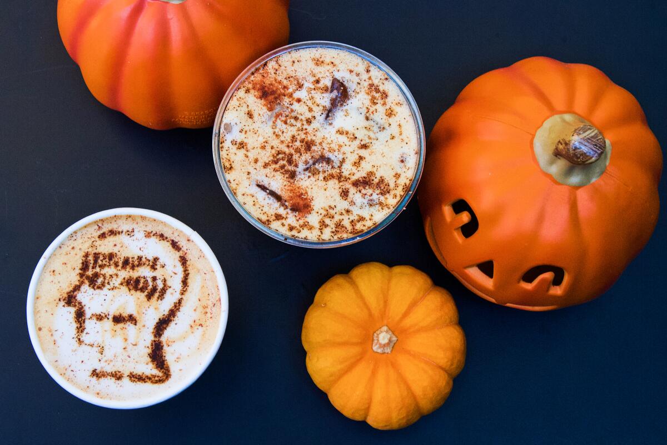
Let me know the depth of the small yellow pumpkin at <384, 344>. Give it in centimetres. Round it. approx. 39 centimetres
Let me know the depth of the glass cup of latte at <319, 143>. Give it in centimetres. Round it. approx. 37 centimetres
Let me know the depth of the rim of glass cup at <300, 240>. Give it in centimetres. Round it. approx. 37 centimetres
Let me know the depth of the white ceramic cup at <144, 400>. Give it in centimetres. Round it. approx. 36 centimetres
Let me know the depth of the orange pumpkin at <541, 183>. Give it in centimetres. Round it. approx. 36 centimetres
